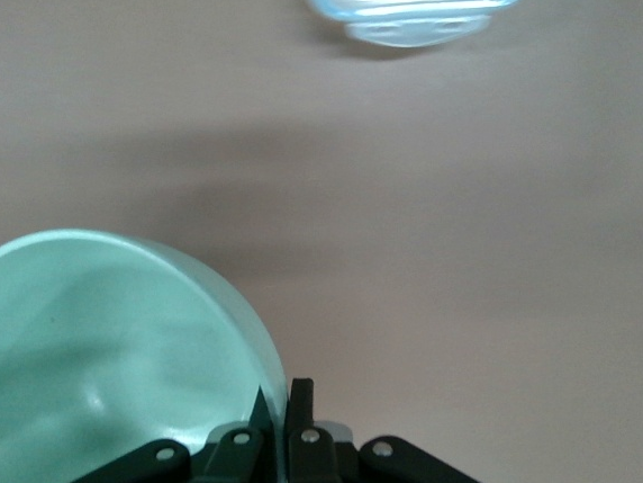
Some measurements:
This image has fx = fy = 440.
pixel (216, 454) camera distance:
10.9cm
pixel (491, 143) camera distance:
35.1cm
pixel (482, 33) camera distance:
32.6cm
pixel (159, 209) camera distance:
37.8cm
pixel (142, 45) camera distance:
33.6cm
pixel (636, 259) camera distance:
37.7cm
